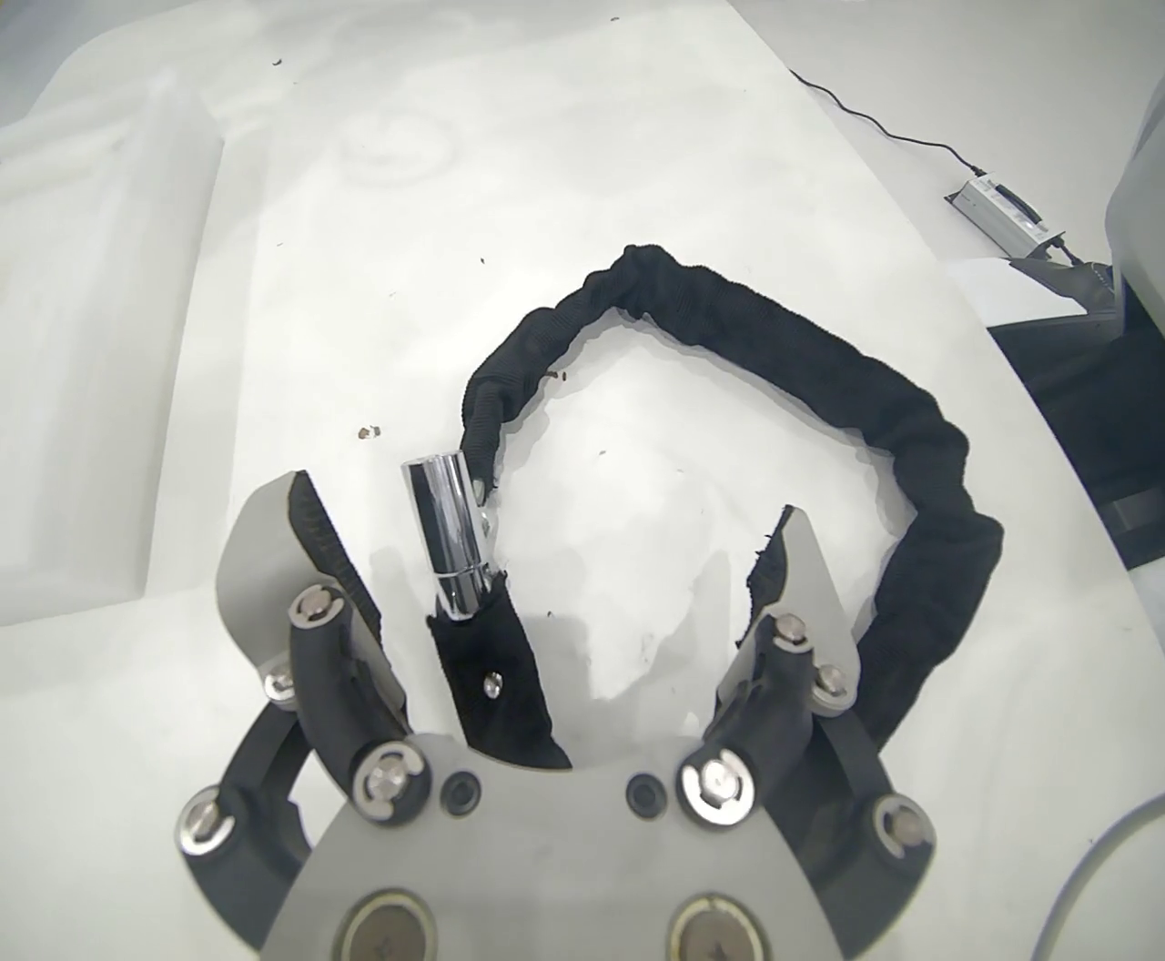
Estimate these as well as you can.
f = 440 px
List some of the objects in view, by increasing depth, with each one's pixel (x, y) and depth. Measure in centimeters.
black chain bike lock: [930, 590], 13.3 cm
silver power adapter: [1010, 222], 98.0 cm

